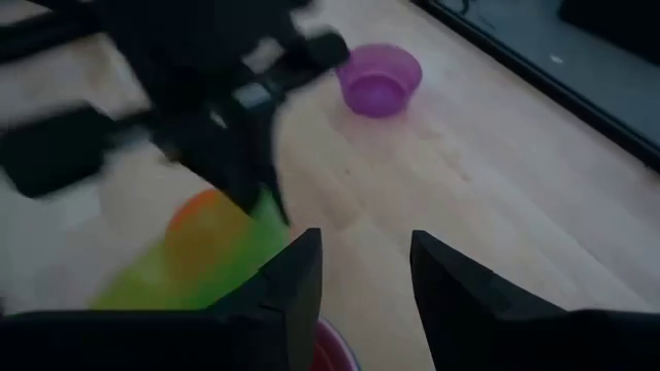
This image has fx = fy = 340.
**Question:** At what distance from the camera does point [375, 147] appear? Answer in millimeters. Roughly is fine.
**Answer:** ~451 mm.

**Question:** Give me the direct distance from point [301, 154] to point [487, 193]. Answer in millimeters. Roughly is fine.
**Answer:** ~241 mm.

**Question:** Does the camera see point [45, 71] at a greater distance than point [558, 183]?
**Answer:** Yes.

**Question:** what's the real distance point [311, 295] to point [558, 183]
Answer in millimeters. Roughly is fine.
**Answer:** ~448 mm.

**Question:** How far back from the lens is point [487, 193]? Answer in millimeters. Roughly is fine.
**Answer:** ~414 mm.

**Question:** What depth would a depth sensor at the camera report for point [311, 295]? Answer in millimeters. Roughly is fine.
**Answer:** ~83 mm.

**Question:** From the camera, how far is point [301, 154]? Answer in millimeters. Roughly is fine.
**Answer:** ~446 mm.

